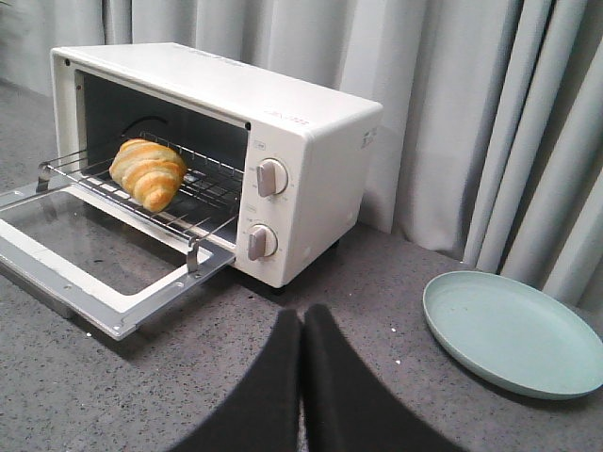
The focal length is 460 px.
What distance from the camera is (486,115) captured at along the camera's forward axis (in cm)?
61.0

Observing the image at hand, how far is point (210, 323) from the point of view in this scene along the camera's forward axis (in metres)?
0.481

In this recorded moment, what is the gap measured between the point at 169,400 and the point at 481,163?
49.6cm

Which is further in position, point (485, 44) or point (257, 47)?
point (257, 47)

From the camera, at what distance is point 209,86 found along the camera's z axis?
1.691ft

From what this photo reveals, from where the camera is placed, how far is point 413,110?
67.2 cm

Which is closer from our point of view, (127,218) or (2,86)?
(127,218)

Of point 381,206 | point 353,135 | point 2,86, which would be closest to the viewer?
point 353,135

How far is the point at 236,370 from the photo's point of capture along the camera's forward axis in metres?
0.432

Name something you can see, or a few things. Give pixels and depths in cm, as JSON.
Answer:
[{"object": "oven", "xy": [311, 160], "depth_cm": 44.8}]

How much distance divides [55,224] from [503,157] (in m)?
0.589

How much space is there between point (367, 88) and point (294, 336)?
0.614 meters

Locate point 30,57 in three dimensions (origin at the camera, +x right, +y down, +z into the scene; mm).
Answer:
(-614, -354, 1041)

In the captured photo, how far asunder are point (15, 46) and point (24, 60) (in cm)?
3.6

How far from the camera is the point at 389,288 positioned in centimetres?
59.0

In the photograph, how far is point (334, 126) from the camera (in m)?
0.471

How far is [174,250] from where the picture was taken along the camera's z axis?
0.582 m

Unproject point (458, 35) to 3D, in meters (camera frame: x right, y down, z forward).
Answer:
(0.199, -0.235, 0.603)
